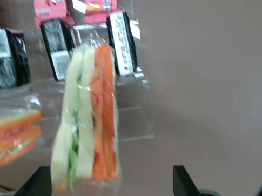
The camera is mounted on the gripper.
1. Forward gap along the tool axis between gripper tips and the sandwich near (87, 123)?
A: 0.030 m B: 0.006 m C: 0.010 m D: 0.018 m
A
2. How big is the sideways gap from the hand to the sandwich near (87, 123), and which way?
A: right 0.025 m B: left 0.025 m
B
